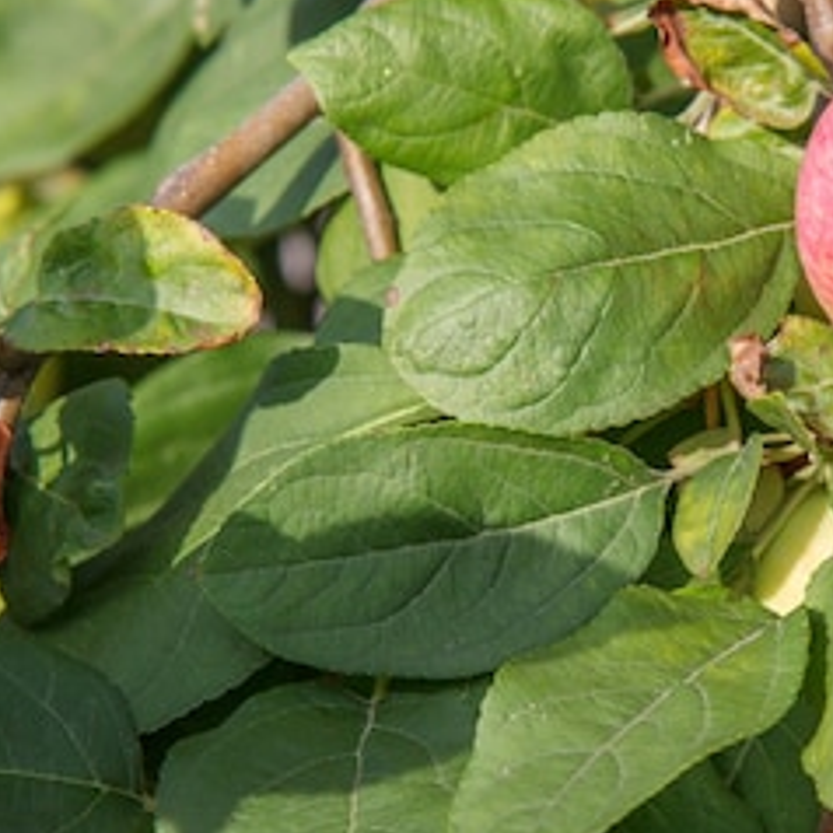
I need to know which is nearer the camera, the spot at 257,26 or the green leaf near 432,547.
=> the green leaf near 432,547
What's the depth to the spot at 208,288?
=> about 65.8cm
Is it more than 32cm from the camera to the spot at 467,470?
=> yes
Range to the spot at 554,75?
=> about 66.4cm
